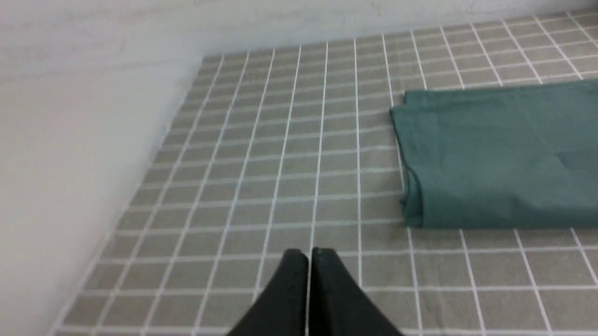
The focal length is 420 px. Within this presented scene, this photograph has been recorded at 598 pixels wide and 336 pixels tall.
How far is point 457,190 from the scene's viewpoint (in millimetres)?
414

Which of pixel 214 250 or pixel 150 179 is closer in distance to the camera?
pixel 214 250

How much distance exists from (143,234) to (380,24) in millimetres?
510

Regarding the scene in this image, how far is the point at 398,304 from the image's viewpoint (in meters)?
0.359

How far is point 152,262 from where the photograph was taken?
17.36 inches

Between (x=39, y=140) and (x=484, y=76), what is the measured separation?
2.192 feet

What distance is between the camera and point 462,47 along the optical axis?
637 mm

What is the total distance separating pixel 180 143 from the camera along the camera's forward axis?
58.9 cm

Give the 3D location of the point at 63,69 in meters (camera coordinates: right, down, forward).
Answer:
(-0.467, -0.205, 0.836)

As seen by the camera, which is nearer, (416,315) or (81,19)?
(416,315)

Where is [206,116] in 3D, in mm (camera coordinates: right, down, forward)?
(-140, -84, 627)

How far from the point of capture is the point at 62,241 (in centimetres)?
48.9

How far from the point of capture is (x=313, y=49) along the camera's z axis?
72.3cm

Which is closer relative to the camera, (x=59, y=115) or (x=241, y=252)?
(x=241, y=252)

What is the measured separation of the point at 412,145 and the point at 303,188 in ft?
0.454

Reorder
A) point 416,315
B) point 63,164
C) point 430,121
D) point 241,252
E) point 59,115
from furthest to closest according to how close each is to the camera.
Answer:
point 59,115
point 63,164
point 430,121
point 241,252
point 416,315

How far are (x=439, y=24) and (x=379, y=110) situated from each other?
250 mm

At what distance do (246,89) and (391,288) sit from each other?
0.409m

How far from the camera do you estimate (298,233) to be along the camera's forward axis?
43.5 centimetres

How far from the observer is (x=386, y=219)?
427 millimetres

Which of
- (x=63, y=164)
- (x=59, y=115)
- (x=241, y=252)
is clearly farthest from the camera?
(x=59, y=115)

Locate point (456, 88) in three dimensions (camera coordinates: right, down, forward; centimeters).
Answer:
(20.6, -11.2, 56.2)

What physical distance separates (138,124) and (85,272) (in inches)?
10.64
